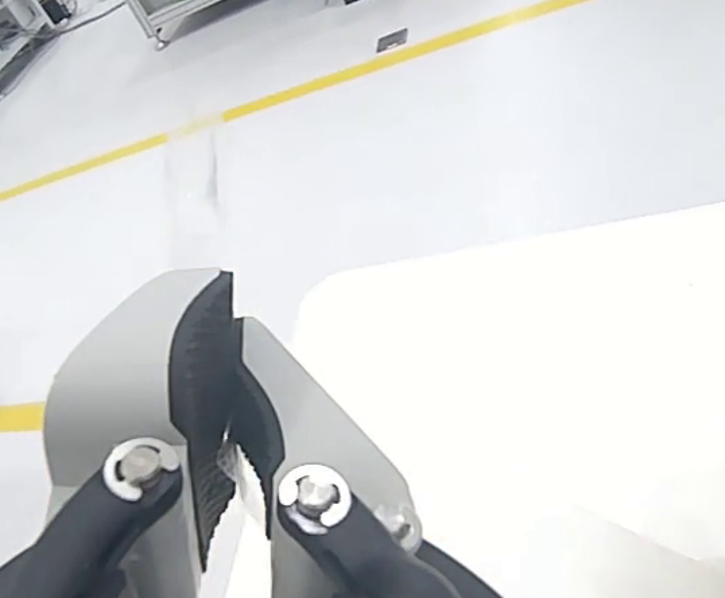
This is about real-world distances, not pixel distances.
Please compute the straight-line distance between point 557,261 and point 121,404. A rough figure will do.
Just about 0.6m.
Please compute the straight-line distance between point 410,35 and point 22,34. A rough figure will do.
Just about 3.5m.
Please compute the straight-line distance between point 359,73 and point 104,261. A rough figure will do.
Just about 1.1m.
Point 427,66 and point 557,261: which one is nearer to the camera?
Point 557,261, I think.
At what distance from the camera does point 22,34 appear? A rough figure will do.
It's about 4.4m away.
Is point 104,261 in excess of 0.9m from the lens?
Yes.
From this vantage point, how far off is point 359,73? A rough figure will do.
Roughly 2.3m from the viewpoint.
